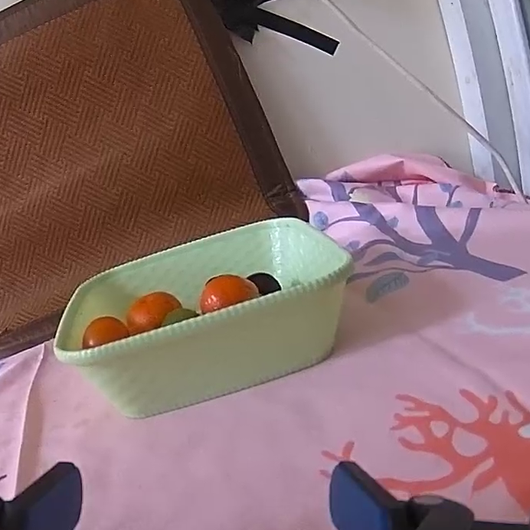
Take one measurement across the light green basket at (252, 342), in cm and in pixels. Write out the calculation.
Real size ≈ 15.5 cm
Opposite edges: (63, 362), (349, 275)
Apparent size = sqrt((349 - 63)^2 + (362 - 275)^2) = 299 px
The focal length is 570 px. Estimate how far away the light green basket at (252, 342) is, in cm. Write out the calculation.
Depth = focal length * real size / apparent size = 570 * 15.5 / 299 = 29.5 cm
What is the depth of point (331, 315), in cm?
30.4
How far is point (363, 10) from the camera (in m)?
0.55
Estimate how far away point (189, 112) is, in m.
0.54
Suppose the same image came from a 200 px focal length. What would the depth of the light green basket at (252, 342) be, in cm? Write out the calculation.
Depth = focal length * real size / apparent size = 200 * 15.5 / 299 = 10.4 cm
